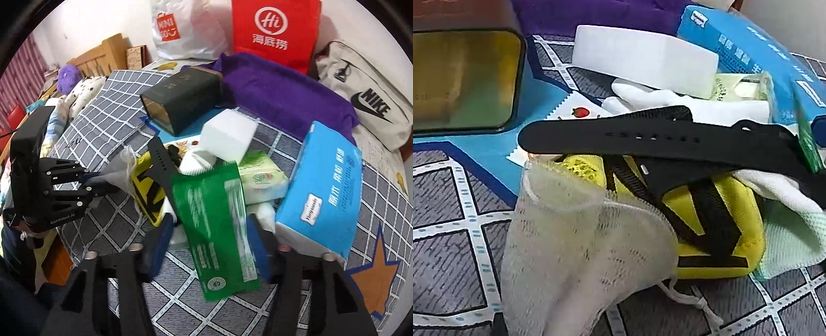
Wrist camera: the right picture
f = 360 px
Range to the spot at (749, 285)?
~16.4 centimetres.
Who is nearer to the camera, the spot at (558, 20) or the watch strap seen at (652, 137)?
The watch strap seen at (652, 137).
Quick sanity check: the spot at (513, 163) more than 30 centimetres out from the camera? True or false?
False.
